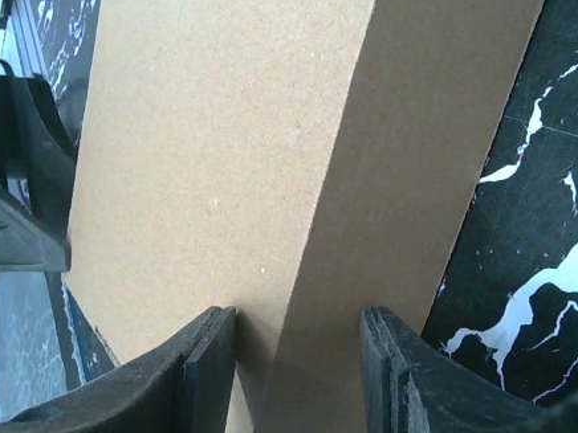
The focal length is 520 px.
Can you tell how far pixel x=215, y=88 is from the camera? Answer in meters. 0.160 meters.
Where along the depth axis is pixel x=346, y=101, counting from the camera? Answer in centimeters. 11.6 centimeters.
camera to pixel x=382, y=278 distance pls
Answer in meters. 0.143 meters.
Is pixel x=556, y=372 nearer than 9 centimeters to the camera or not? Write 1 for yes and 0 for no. 0
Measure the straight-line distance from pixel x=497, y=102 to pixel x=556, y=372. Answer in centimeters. 7.7 centimeters.
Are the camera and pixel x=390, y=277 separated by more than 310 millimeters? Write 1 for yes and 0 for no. 0
